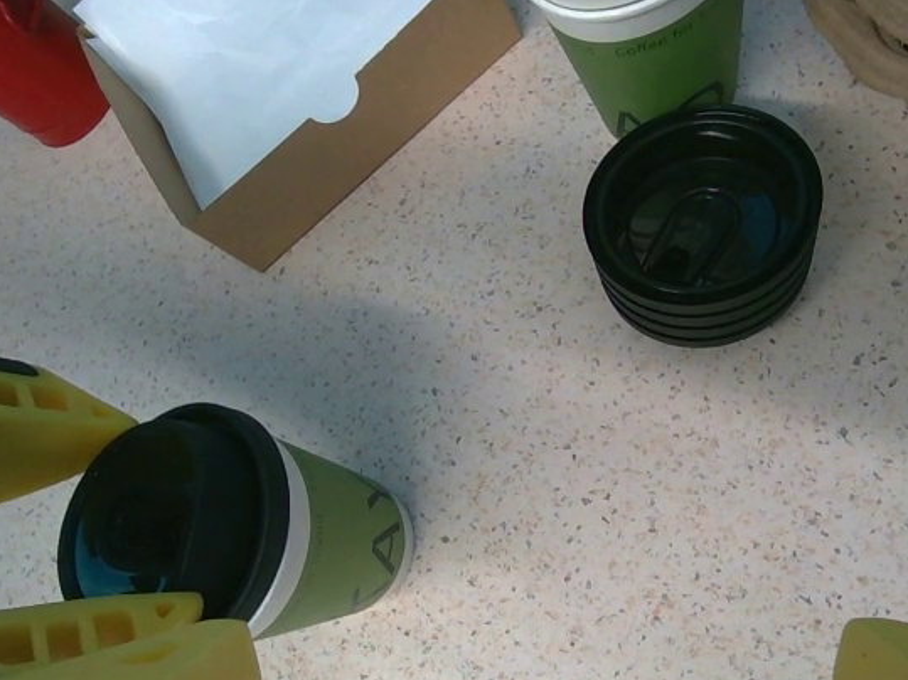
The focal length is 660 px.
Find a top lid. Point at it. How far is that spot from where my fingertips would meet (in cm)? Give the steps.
Where the fingertips would meet: at (544, 652), depth: about 9.3 cm
Top lid: at (703, 206), depth: about 26.9 cm
Ahead = object depth - fingertip depth = 26.9 - 9.3 = 17.6 cm
Right of the fingertips: about 6.8 cm
Down from the fingertips: about -11.7 cm
Total distance = sqrt(ahead^2 + right^2 + down^2) = sqrt(17.6^2 + 6.8^2 + (-11.7)^2) = 22.2 cm
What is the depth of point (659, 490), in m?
0.285
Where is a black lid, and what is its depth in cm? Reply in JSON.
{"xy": [179, 509], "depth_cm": 20.9}
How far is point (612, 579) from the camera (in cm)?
28.2
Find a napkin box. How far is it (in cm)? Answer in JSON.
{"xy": [459, 34], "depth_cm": 34.8}
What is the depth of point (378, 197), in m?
0.381
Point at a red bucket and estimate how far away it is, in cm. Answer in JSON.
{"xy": [48, 93], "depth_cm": 46.1}
